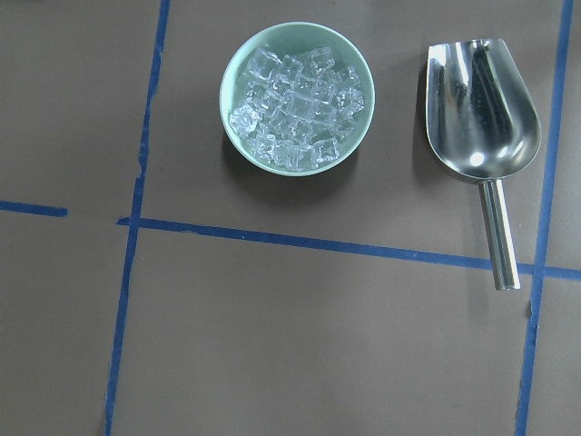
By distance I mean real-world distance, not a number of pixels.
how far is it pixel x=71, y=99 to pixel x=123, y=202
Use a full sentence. The vector from pixel x=71, y=99 to pixel x=123, y=202 has a length of 12.2 centimetres.
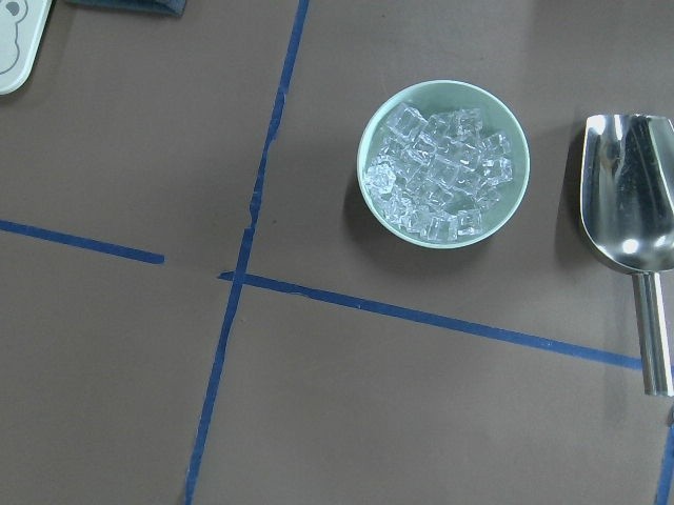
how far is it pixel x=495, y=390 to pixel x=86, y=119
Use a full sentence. The vector from pixel x=495, y=390 to pixel x=86, y=119 has a length of 45.5 centimetres.
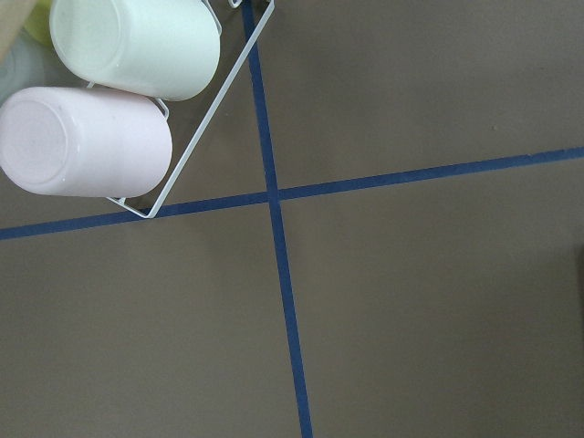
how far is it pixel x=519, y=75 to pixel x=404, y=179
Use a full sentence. The vector from pixel x=519, y=75 to pixel x=404, y=179 has a length of 14.1 centimetres.
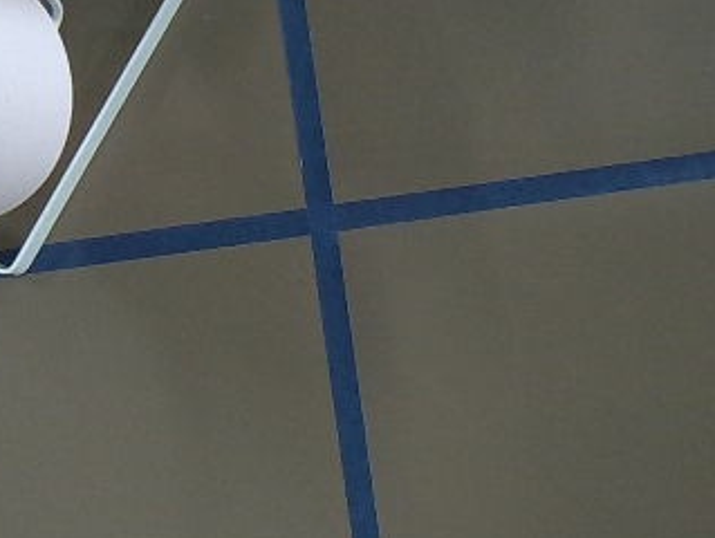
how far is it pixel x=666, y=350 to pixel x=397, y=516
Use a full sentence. The vector from pixel x=666, y=350 to pixel x=397, y=516 has a length of 11.4 centimetres.
